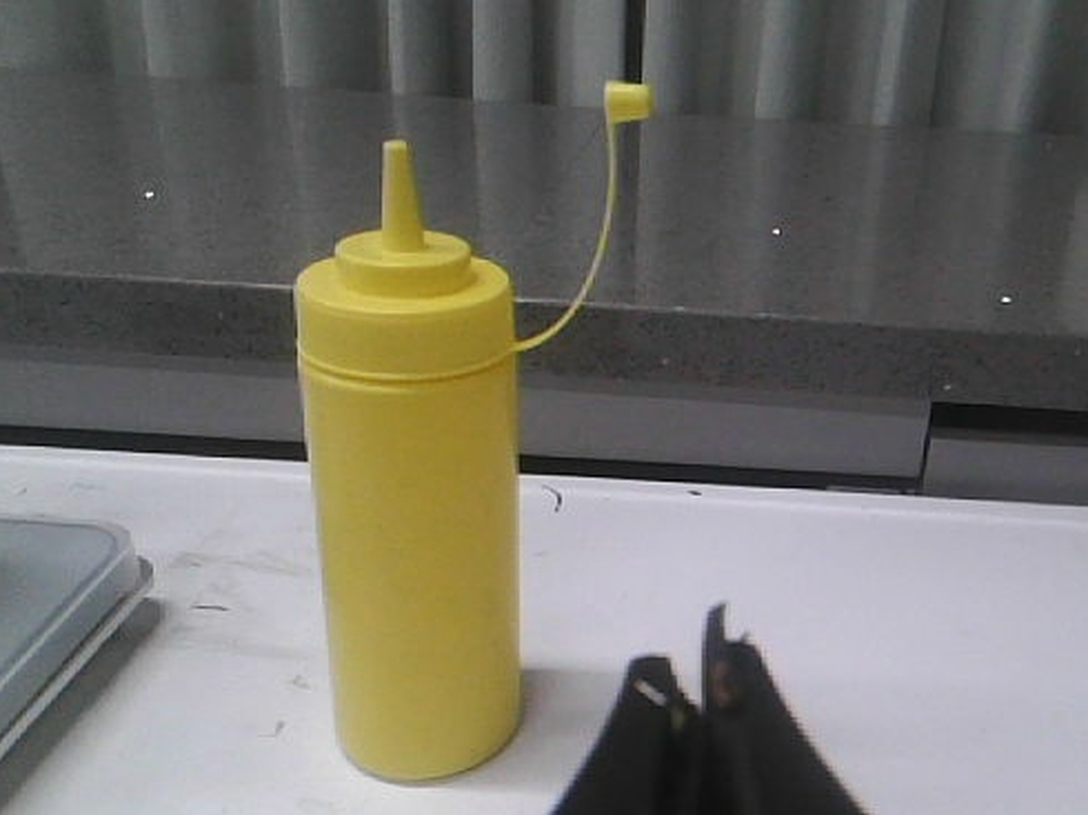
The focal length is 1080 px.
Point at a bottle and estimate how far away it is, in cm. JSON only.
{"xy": [405, 316], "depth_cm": 28.9}
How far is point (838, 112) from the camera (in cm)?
107.5
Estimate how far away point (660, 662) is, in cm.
11.3
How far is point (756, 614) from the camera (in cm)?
45.2
